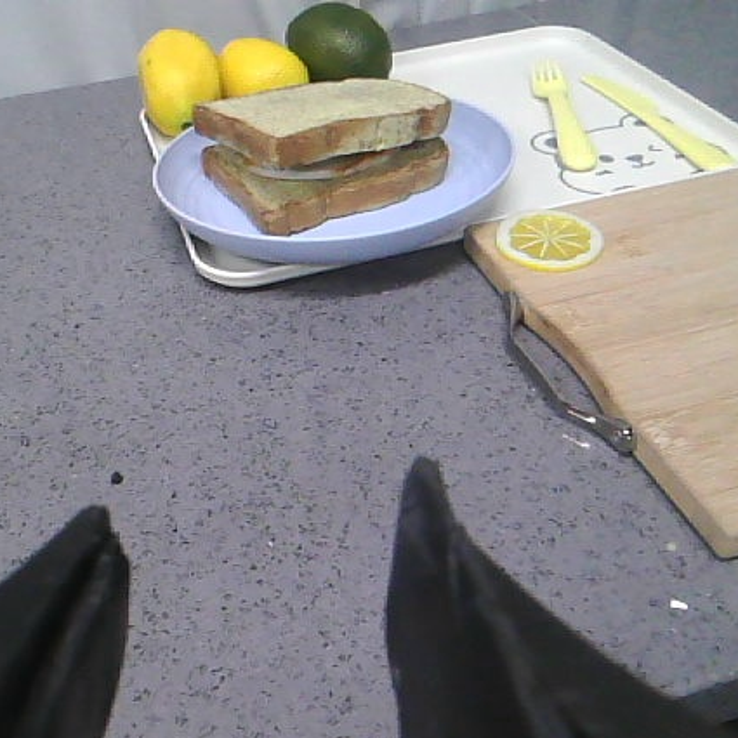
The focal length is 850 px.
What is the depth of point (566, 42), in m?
0.716
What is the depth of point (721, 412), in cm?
37.1
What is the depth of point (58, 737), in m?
0.089
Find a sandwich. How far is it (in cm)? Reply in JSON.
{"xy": [308, 155], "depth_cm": 47.1}
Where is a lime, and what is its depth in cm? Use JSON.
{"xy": [337, 39], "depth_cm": 63.2}
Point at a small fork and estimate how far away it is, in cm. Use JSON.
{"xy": [551, 85], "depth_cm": 65.2}
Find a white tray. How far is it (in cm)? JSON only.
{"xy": [481, 70], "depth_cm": 69.7}
